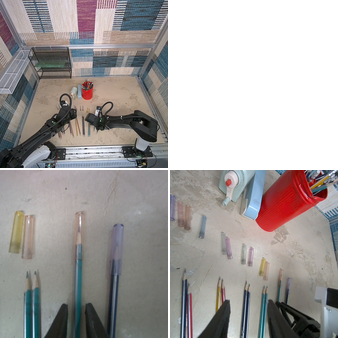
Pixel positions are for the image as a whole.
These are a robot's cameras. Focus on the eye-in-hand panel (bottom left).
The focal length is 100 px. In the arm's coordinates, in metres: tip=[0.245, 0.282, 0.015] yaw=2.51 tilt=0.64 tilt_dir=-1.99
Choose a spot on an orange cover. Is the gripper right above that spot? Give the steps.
Orange cover: pixel (79, 234)
Where the gripper would land: (77, 310)
Offset right in the picture ≈ 0.001 m
Offset up in the picture ≈ 0.074 m
Picture right, in the arm's axes = (cos(yaw), sin(yaw)) = (cos(2.51), sin(2.51)) = (-0.807, 0.590)
Picture up, in the arm's axes = (-sin(yaw), cos(yaw)) = (-0.590, -0.807)
Move = offset right · picture right + offset up · picture up = 0.001 · (-0.807, 0.590) + 0.074 · (-0.590, -0.807) = (-0.044, -0.059) m
Target = tip + move = (0.245, 0.282) + (-0.044, -0.059) = (0.201, 0.223) m
Length of the move = √((-0.044)² + (-0.059)²) = 0.074 m
Lined up (within 0.02 m)? 0.074 ≥ 0.02, so no
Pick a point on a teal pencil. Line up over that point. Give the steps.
Teal pencil: pixel (77, 282)
Where the gripper would land: (77, 310)
Offset right in the picture ≈ 0.000 m
Offset up in the picture ≈ 0.025 m
Picture right, in the arm's axes = (cos(yaw), sin(yaw)) = (cos(2.51), sin(2.51)) = (-0.807, 0.590)
Picture up, in the arm's axes = (-sin(yaw), cos(yaw)) = (-0.590, -0.807)
Move = offset right · picture right + offset up · picture up = 0.000 · (-0.807, 0.590) + 0.025 · (-0.590, -0.807) = (-0.015, -0.020) m
Target = tip + move = (0.245, 0.282) + (-0.015, -0.020) = (0.230, 0.262) m
Length of the move = √((-0.015)² + (-0.020)²) = 0.025 m
Lined up before moving (within 0.02 m)? 0.025 ≥ 0.02, so no
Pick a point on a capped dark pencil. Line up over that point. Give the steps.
Capped dark pencil: pixel (113, 297)
Where the gripper would land: (77, 310)
Offset right in the picture ≈ 0.036 m
Offset up in the picture ≈ 0.012 m
Picture right, in the arm's axes = (cos(yaw), sin(yaw)) = (cos(2.51), sin(2.51)) = (-0.807, 0.590)
Picture up, in the arm's axes = (-sin(yaw), cos(yaw)) = (-0.590, -0.807)
Move = offset right · picture right + offset up · picture up = 0.036 · (-0.807, 0.590) + 0.012 · (-0.590, -0.807) = (-0.036, 0.012) m
Target = tip + move = (0.245, 0.282) + (-0.036, 0.012) = (0.209, 0.294) m
Length of the move = √((-0.036)² + 0.012²) = 0.038 m
Lined up before moving (within 0.02 m)? 0.038 ≥ 0.02, so no
